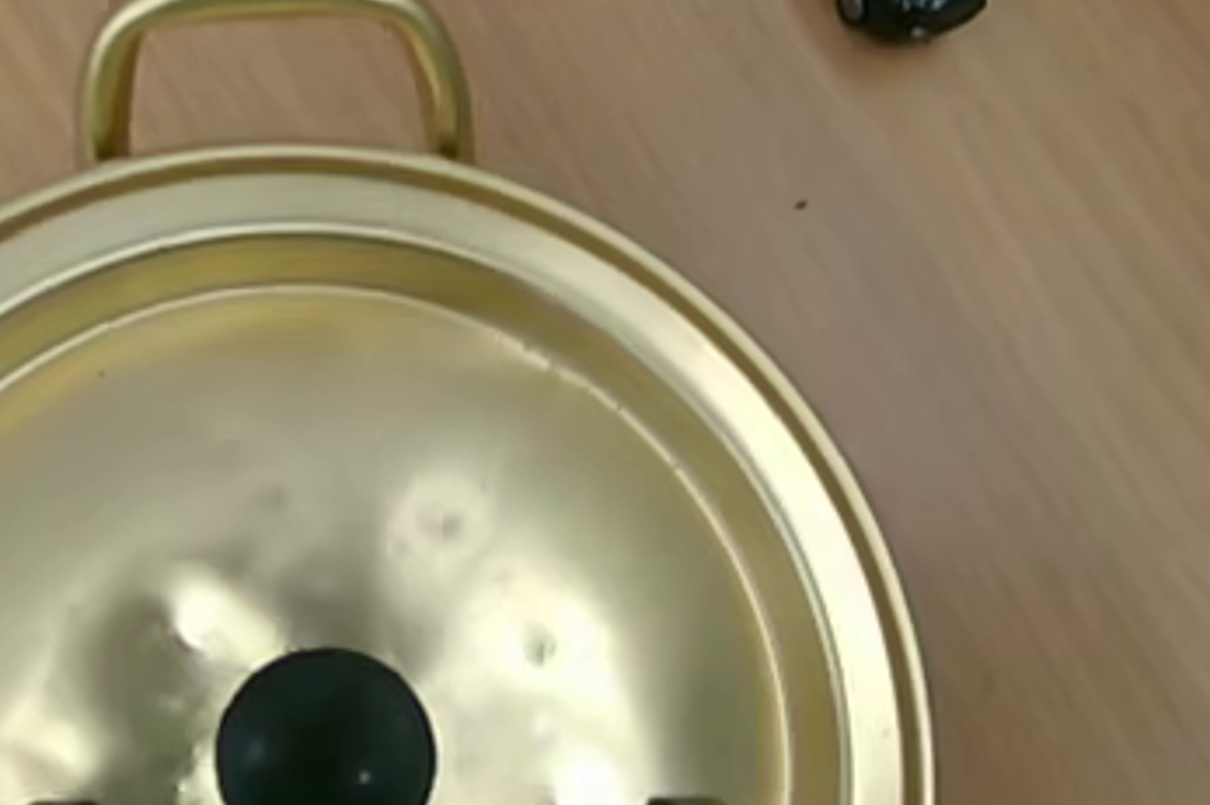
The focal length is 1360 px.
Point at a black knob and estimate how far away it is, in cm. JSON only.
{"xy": [326, 754], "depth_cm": 16.3}
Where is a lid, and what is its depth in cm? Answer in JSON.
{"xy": [214, 416], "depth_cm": 18.4}
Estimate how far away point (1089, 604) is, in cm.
27.8
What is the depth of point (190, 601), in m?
0.175
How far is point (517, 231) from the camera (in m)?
0.194
